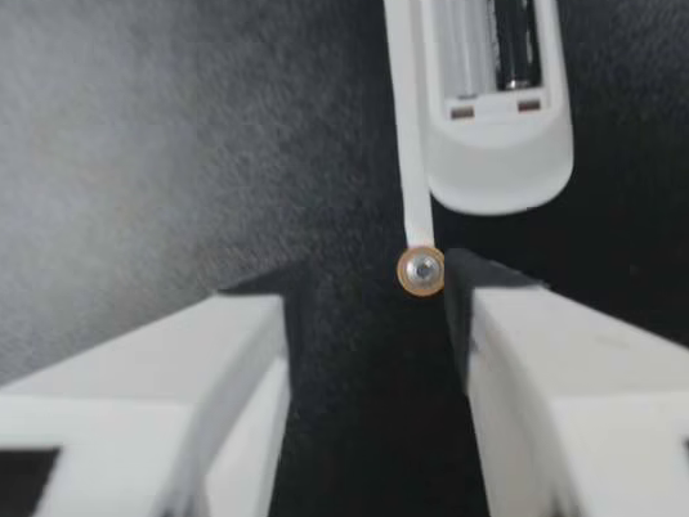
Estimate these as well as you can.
> Check: point (594, 292) nearer than 10 cm to camera?
A: No
B: Yes
A
> Tell me the distance between the camera and the thin white strip near (402, 115).
A: 27.0 cm
B: 12.4 cm
A
> Estimate the camera's range to point (282, 224).
A: 27.3 cm
B: 40.3 cm
A
> Give me the range from the camera to point (538, 161).
A: 24.7 cm
B: 2.4 cm
C: 11.4 cm
D: 5.3 cm
A
> So how far away from us is point (656, 23) in this picture?
A: 38.1 cm
B: 12.7 cm
C: 26.4 cm
D: 18.3 cm
C
> camera to point (394, 359) distance pls
A: 26.6 cm
B: 243.7 cm
C: 116.5 cm
D: 55.7 cm
A
> camera to point (584, 292) distance pls
A: 26.1 cm
B: 12.5 cm
A
